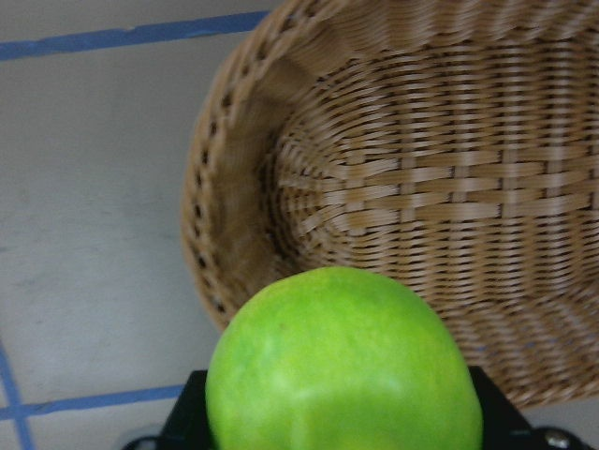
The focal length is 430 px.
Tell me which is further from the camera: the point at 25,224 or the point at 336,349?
the point at 25,224

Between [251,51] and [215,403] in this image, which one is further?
[251,51]

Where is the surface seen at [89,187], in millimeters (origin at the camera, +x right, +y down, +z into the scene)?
(-133, -25, 273)

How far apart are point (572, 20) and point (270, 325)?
0.253 m

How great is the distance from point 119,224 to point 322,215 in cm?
13.1

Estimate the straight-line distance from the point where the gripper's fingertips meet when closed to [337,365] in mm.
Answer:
41

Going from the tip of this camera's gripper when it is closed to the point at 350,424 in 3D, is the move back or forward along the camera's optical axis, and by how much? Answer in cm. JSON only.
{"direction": "back", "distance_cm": 4.1}

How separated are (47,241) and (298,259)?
16.2 centimetres

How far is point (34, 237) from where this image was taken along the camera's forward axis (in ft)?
0.914

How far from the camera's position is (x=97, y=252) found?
0.931 feet

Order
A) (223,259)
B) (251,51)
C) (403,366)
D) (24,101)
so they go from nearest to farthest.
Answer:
(403,366) < (251,51) < (223,259) < (24,101)

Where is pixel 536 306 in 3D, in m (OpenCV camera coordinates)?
(0.163, 0.055, 0.300)

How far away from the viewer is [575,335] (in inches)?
11.12

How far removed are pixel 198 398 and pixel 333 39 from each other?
0.185 m

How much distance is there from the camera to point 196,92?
0.262m

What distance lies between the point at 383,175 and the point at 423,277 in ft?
0.250

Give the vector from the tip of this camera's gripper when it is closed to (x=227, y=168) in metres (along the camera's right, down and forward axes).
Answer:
(-0.049, -0.087, 0.058)

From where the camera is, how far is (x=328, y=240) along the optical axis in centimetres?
28.4

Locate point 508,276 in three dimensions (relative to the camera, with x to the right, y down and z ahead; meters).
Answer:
(0.142, 0.034, 0.297)

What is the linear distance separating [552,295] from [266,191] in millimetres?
211

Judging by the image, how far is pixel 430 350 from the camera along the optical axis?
131 millimetres

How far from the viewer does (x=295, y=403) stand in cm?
12.1

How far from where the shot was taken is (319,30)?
8.27 inches

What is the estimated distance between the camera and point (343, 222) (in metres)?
0.281

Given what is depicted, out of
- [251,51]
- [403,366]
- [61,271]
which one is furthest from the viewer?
[61,271]

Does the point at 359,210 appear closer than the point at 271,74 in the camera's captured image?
No

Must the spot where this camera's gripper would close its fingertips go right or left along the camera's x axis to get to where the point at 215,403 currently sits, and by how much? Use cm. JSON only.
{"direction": "left", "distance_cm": 3.7}
